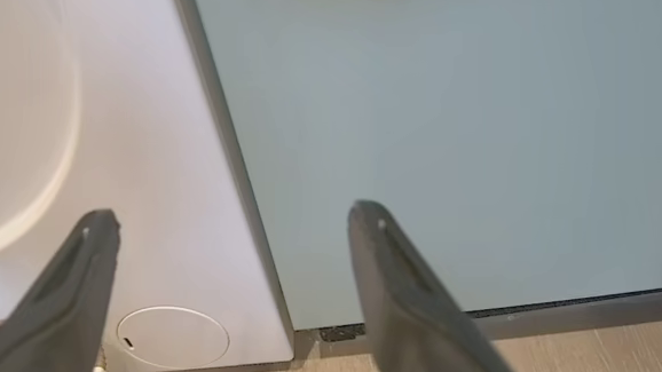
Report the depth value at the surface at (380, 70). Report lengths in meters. 0.36 m
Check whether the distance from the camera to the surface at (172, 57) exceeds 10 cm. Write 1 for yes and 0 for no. 1
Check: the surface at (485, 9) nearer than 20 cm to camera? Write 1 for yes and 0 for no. 0
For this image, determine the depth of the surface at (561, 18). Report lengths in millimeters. 353 mm
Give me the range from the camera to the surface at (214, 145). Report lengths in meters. 0.39 m
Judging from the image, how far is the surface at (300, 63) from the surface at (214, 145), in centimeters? 9 cm
